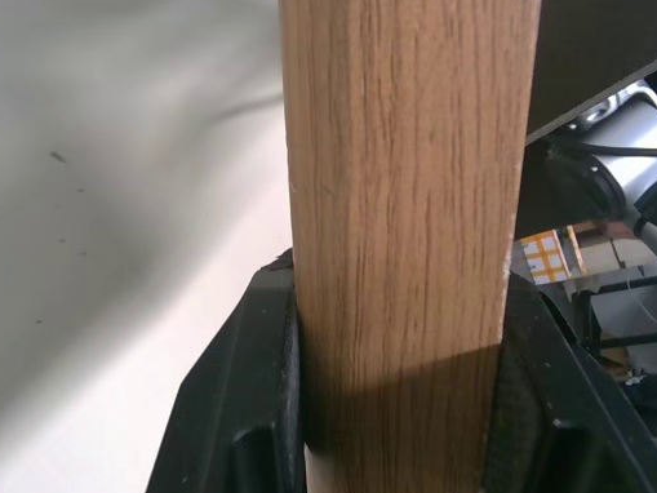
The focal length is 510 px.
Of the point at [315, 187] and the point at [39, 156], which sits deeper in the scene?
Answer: point at [39, 156]
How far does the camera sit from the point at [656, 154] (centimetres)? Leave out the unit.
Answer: 29.4
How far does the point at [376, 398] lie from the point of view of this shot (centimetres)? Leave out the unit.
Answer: 7.0
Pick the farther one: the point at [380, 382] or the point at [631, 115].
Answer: point at [631, 115]
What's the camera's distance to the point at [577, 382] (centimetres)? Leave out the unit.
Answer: 6.1
